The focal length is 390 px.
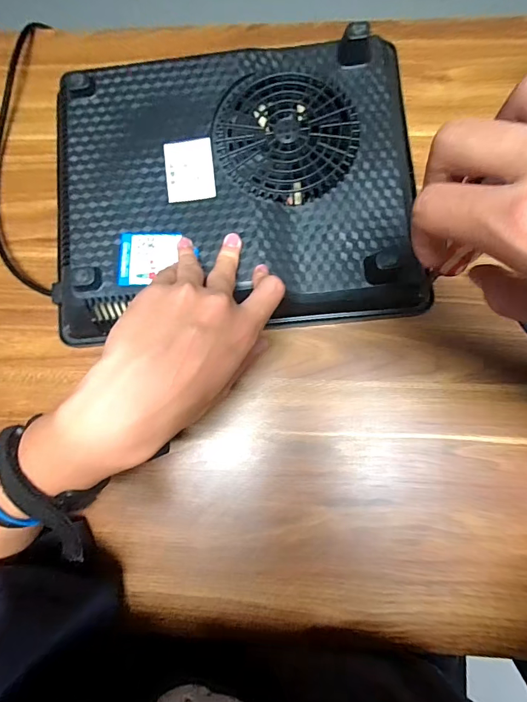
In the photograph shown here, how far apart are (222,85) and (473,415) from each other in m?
0.371

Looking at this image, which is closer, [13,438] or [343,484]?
[13,438]

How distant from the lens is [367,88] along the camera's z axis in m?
0.352

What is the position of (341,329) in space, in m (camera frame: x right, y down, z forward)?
(0.072, -0.020, 0.360)

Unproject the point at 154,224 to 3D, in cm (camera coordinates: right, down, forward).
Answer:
(-9.3, -10.7, 33.1)

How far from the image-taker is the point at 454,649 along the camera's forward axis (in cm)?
32.0

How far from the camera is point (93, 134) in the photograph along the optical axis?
0.348m

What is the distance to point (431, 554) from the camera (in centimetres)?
33.2

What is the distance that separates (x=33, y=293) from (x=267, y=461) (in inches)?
10.86

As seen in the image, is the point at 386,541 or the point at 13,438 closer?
the point at 13,438

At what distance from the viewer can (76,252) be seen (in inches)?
13.13

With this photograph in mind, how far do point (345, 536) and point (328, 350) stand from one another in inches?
6.42

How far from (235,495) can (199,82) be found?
371 mm

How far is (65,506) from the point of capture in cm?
23.2

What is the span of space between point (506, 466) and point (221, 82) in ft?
1.385

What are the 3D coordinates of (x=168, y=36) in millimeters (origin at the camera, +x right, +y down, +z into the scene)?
(-104, -346, 427)

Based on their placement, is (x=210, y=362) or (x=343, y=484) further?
(x=343, y=484)

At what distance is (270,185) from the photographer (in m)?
0.337

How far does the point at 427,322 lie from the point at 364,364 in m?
0.068

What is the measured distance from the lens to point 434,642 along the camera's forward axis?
32.0 cm

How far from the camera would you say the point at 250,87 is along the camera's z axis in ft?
1.143
